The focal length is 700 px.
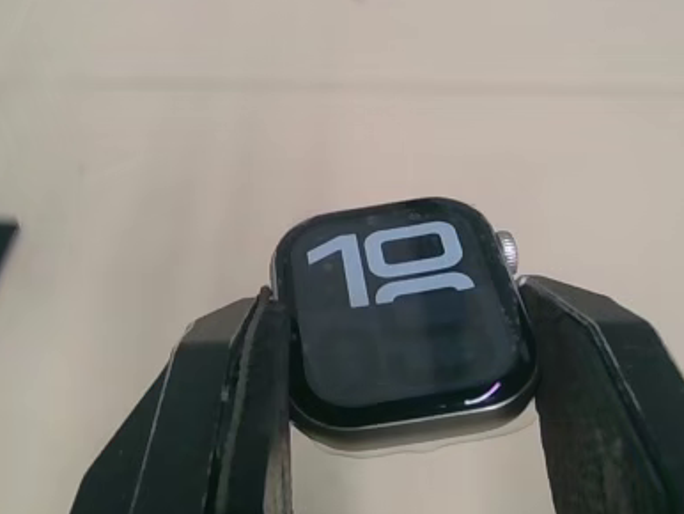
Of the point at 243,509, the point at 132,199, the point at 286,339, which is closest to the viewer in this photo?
the point at 243,509

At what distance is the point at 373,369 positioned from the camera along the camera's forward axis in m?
0.09

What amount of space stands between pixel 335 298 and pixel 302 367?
0.46 inches

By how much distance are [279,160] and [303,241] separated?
7.09 inches

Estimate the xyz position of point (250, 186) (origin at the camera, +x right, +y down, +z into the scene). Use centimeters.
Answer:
(-3.6, -2.8, 27.5)

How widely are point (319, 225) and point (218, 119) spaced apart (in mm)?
201

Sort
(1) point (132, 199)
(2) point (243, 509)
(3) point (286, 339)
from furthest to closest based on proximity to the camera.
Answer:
(1) point (132, 199) → (3) point (286, 339) → (2) point (243, 509)

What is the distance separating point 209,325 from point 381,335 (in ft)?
0.08

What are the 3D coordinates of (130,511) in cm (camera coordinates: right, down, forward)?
(-1.8, 2.2, 6.0)

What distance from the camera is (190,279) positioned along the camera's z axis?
24.9cm

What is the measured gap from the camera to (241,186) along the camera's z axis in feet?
0.90

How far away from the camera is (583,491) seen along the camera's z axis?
0.08 metres

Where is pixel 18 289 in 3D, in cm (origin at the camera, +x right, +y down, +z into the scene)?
(-11.5, 1.1, 24.5)

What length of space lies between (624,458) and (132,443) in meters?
0.05

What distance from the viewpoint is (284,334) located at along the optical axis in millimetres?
87

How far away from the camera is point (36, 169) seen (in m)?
0.28

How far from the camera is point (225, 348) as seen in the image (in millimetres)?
77

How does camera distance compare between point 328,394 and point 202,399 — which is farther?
point 328,394

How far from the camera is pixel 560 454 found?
0.279 feet

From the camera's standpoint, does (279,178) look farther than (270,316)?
Yes

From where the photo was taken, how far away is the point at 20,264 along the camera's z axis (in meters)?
0.25

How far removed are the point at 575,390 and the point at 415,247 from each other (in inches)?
1.33

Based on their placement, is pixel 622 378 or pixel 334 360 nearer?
pixel 622 378
